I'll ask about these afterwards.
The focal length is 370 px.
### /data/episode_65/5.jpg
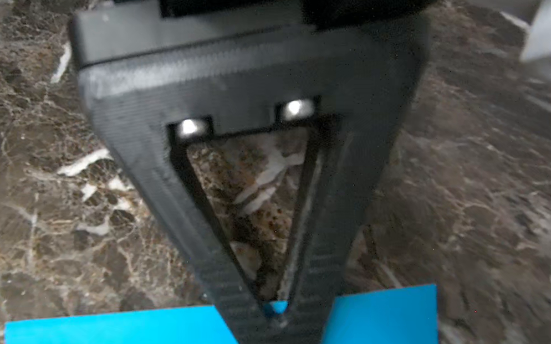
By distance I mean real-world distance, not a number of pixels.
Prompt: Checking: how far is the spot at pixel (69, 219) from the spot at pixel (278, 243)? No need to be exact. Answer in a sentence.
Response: My estimate is 77 mm.

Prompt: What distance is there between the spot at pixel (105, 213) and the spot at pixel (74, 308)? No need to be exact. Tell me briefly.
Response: approx 35 mm

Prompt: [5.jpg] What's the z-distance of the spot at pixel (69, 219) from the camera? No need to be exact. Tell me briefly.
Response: Looks like 126 mm.

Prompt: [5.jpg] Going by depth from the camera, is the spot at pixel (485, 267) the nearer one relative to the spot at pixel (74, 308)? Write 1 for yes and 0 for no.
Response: 0

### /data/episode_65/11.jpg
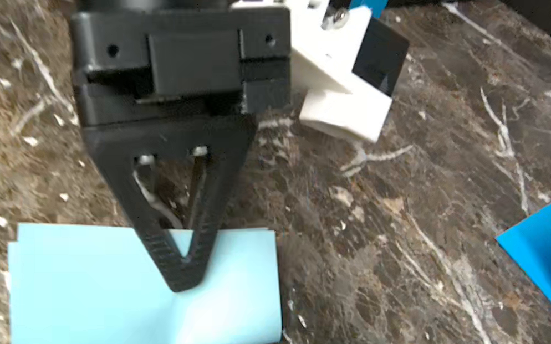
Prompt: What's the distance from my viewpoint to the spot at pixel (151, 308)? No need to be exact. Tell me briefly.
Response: Somewhere near 151 mm.

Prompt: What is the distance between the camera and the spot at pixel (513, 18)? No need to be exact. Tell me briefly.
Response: 497 mm or so.

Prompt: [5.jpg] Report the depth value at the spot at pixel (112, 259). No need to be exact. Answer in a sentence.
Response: The spot at pixel (112, 259) sits about 119 mm away.

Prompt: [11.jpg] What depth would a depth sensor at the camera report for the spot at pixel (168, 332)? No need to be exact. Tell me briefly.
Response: Around 156 mm.

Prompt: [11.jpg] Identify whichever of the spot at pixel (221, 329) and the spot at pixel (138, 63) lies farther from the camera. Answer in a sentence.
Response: The farther one is the spot at pixel (221, 329).

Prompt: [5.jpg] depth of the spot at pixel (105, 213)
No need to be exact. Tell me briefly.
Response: 129 mm or so.

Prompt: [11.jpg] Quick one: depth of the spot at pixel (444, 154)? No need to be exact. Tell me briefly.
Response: Estimated at 314 mm.

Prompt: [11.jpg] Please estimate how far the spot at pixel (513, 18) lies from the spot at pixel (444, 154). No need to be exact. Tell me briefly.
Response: Close to 273 mm.

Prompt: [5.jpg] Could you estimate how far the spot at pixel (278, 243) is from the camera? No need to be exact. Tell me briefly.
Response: Somewhere near 130 mm.

